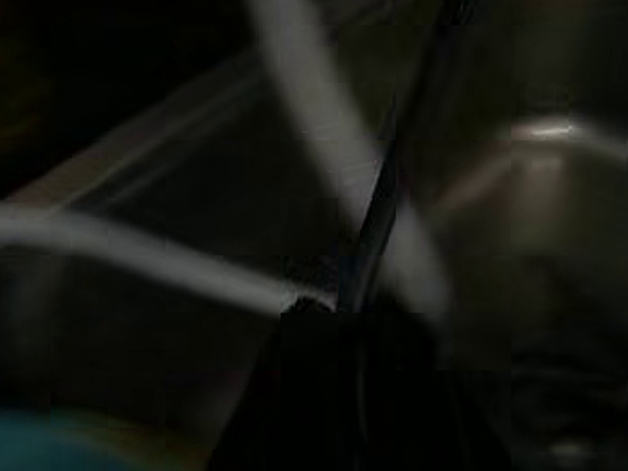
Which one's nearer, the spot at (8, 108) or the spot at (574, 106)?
the spot at (8, 108)
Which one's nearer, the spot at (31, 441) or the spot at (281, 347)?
the spot at (281, 347)
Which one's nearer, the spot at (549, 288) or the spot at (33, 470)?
the spot at (33, 470)
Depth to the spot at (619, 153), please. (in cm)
62.5 centimetres
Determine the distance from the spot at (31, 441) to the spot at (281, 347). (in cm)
12.0 centimetres
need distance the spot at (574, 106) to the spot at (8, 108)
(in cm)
46.7 centimetres
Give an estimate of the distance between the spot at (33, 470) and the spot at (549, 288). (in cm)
45.4 centimetres
